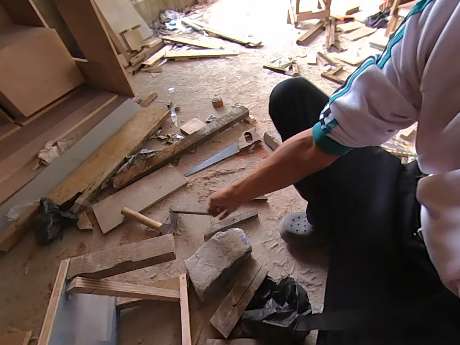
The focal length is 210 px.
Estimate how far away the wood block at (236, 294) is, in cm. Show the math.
Edge pixels: (261, 265), (217, 330)
Physical size ≈ 22.5 cm
Apparent size = √((261 - 217)² + (330 - 265)²) = 78 px
Depth = focal length × physical size / apparent size = 210 × 22.5 / 78 = 60.6 cm
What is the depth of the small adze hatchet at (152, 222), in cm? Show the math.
Edge pixels: (121, 214), (177, 217)
Physical size ≈ 20.9 cm
Apparent size = √((177 - 121)² + (217 - 214)²) = 56 px
Depth = focal length × physical size / apparent size = 210 × 20.9 / 56 = 78.4 cm
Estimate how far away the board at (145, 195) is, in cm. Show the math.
Edge pixels: (97, 221), (179, 172)
Physical size ≈ 39.3 cm
Apparent size = √((179 - 97)² + (221 - 172)²) = 96 px
Depth = focal length × physical size / apparent size = 210 × 39.3 / 96 = 86.0 cm
